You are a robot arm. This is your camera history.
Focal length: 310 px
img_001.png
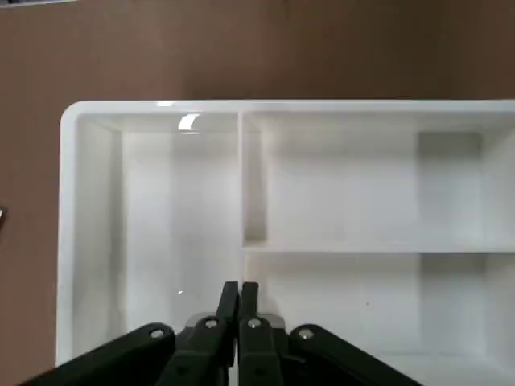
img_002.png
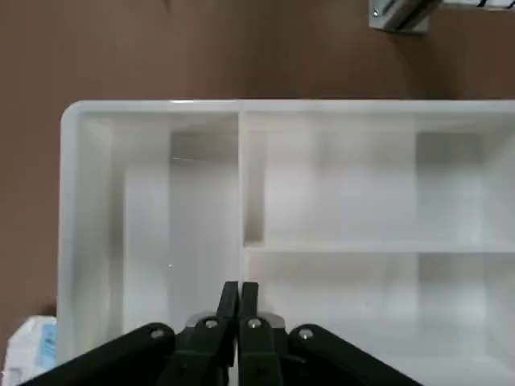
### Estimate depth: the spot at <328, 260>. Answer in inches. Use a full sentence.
Measured from the camera, the spot at <328, 260> is 7.4 inches away.

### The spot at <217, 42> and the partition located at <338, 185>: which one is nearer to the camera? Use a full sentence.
Out of the spot at <217, 42> and the partition located at <338, 185>, closest to the camera is the partition located at <338, 185>.

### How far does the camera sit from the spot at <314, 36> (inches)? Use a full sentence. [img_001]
From where the picture was taken, the spot at <314, 36> is about 11.2 inches away.

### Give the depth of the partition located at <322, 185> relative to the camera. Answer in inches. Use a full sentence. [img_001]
The distance between the lens and the partition located at <322, 185> is 8.3 inches.

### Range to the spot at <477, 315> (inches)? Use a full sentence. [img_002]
Seen from the camera, the spot at <477, 315> lies at a depth of 6.8 inches.

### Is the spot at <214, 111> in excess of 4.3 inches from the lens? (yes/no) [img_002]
Yes.

